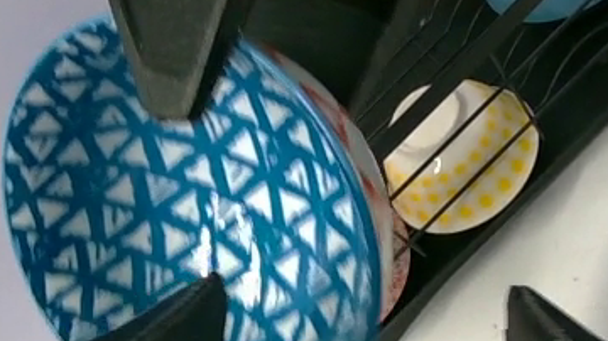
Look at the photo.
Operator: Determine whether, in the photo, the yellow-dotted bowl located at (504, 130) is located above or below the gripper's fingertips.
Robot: above
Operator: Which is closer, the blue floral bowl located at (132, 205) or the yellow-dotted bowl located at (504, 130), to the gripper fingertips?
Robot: the blue floral bowl
